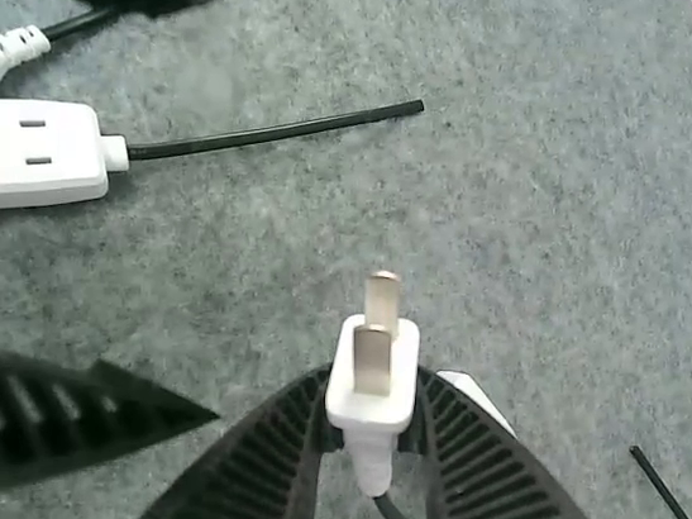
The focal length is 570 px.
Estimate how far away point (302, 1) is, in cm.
25.1
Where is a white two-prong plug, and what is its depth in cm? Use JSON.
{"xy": [370, 356], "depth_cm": 10.3}
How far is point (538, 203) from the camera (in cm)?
29.3
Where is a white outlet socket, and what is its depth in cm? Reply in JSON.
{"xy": [44, 150], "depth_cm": 17.9}
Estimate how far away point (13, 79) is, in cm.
19.5
